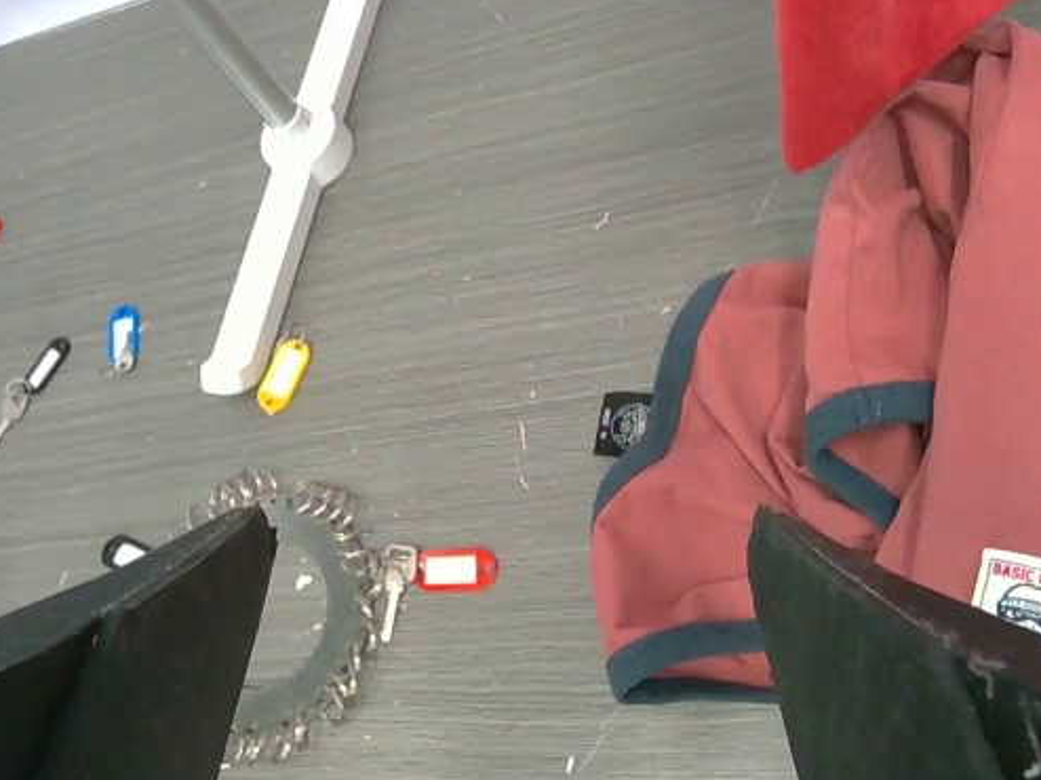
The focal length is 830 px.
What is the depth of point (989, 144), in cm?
31.3
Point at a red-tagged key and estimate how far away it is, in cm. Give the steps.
Position in the image: (441, 568)
Edges: (418, 570), (498, 570)
Size in the image = 498 − 418 = 80 px
Real size ≈ 4.5 cm
Distance from the camera = focal length × real size / size in the image = 830 × 4.5 / 80 = 46.7 cm
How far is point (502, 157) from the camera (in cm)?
52.5
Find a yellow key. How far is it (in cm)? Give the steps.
Position in the image: (291, 357)
Edges: (265, 412), (301, 340)
Size in the image = √((301 − 265)² + (412 − 340)²) = 80 px
Real size ≈ 5.1 cm
Distance from the camera = focal length × real size / size in the image = 830 × 5.1 / 80 = 52.9 cm
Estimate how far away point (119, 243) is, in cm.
62.2
